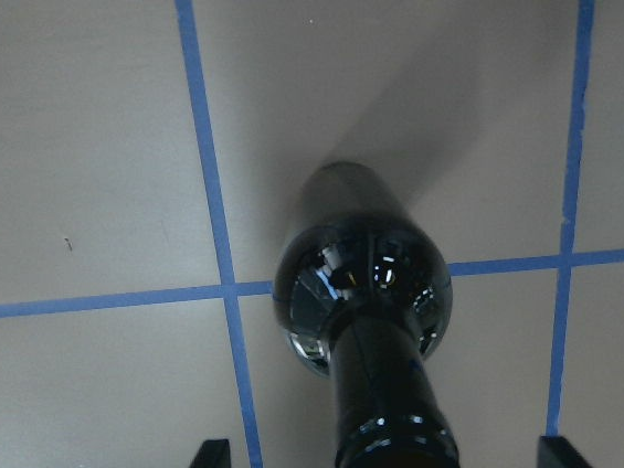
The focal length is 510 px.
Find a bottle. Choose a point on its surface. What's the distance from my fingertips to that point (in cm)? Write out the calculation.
Where the fingertips would meet: pixel (380, 450), depth ≈ 16.0 cm
Bottle: pixel (363, 280), depth ≈ 18.2 cm
Ahead = object depth - fingertip depth = 18.2 - 16.0 = 2.2 cm
Right of the fingertips ≈ -0.4 cm
Down from the fingertips ≈ -5.2 cm
Distance = √(ahead² + right² + down²) = √(2.2² + (-0.4)² + (-5.2)²) = 5.7 cm
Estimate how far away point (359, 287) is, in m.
0.181
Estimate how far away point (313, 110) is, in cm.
32.1
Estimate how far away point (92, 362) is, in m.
0.375
